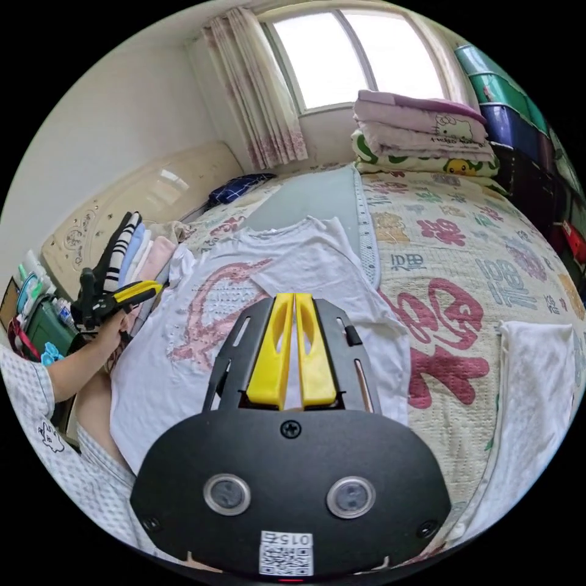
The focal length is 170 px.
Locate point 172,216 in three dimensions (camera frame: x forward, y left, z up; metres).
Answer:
(1.277, 1.102, 0.754)

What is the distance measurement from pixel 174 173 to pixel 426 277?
6.831 feet

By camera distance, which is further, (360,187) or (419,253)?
(360,187)

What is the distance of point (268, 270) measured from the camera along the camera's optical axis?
17.45 inches

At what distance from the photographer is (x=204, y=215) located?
4.403 feet

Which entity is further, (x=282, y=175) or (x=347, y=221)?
(x=282, y=175)

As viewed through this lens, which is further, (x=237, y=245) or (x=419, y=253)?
(x=237, y=245)

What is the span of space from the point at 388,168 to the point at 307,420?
1.381m

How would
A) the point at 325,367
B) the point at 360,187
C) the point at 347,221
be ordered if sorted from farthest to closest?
the point at 360,187, the point at 347,221, the point at 325,367

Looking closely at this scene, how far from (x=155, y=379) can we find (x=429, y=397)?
0.553m

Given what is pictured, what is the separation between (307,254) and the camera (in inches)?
17.47

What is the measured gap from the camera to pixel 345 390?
0.060 metres

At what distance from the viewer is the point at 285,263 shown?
0.445 meters

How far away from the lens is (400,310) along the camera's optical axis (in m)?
0.295

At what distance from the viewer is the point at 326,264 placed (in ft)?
1.321

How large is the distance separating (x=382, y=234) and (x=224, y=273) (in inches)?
19.42

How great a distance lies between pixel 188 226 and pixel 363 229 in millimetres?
1212

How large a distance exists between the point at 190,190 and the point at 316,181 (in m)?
1.287

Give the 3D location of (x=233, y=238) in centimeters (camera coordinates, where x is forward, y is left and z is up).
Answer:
(65.6, 23.4, 23.8)

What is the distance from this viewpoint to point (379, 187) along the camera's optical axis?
0.736 meters

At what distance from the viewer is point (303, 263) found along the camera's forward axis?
42.5 cm

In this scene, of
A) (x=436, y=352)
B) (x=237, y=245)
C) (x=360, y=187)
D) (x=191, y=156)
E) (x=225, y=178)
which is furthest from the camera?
(x=225, y=178)

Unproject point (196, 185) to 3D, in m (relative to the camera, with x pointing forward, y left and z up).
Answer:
(1.430, 0.999, 1.182)
